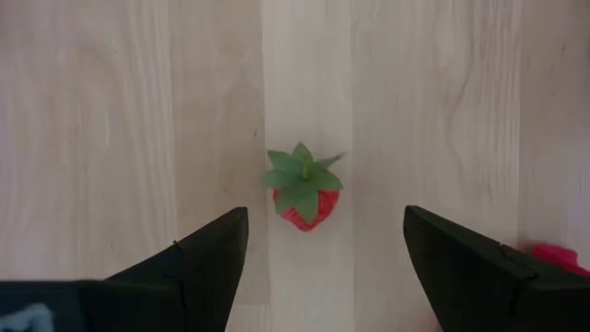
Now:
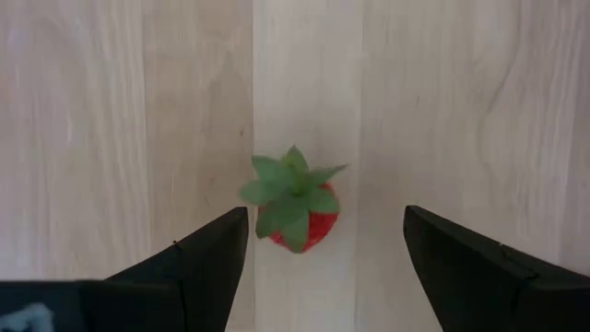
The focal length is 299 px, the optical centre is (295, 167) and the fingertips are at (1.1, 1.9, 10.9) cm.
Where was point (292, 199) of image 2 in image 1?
[302, 183]
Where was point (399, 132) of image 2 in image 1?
[384, 130]
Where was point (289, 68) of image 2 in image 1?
[292, 79]
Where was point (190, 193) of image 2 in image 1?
[212, 186]
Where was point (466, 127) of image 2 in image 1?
[437, 124]
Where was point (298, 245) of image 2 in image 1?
[308, 221]
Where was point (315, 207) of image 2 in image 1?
[322, 186]
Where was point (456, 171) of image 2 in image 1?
[431, 161]
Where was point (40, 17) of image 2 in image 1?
[83, 40]
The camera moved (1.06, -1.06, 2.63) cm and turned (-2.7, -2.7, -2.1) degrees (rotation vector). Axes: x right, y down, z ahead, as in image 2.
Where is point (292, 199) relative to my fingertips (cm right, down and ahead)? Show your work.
In image 1: (302, 183)
Lens distortion: small
With the camera's turn undone = (302, 183) rotated by (2.7, 2.7, 2.1) degrees = (316, 169)
Parallax in y = 169 - 199 = -30 px
Pixels from centre = 169 - 167 = 2 px
Depth = (focal length · move down - pixels from centre · move ahead) / parallax = (299 · (-1.06) - 2 · 2.63) / (-30) = (-316.94 - 5.26) / (-30) = -322.2 / (-30) = 10.7 cm
Right of the camera = (x - centre x) · depth / focal length = (292 - 295) · 10.7 / 299 = -0.1 cm
Down from the camera = (y - centre y) · depth / focal length = (199 - 167) · 10.7 / 299 = 1.1 cm
Offset = (right, down, depth) - fingertips = (-0.1, 1.1, 10.7) - (1.1, 1.9, 10.9) = (-1.2, -0.8, -0.2) cm
Between the fingers? yes
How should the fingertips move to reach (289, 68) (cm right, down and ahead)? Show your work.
In image 1: (292, 79)
Lens distortion: small
With the camera's turn undone = (292, 79) rotated by (2.7, 2.7, 2.1) degrees = (310, 64)
Parallax in x = 310 - 289 = 21 px
Pixels from centre = 310 - 295 = 15 px
Depth = (focal length · move right - pixels from centre · move ahead) / parallax = (299 · 1.06 - 15 · 2.63) / 21 = (316.94 - 39.45) / 21 = 277.49 / 21 = 13.2 cm
Right of the camera = (x - centre x) · depth / focal length = (289 - 295) · 13.2 / 299 = -0.3 cm
Down from the camera = (y - centre y) · depth / focal length = (68 - 167) · 13.2 / 299 = -4.4 cm
Offset = (right, down, depth) - fingertips = (-0.3, -4.4, 13.2) - (1.1, 1.9, 10.9) = (-1.4, -6.3, 2.3) cm
Between the fingers? no
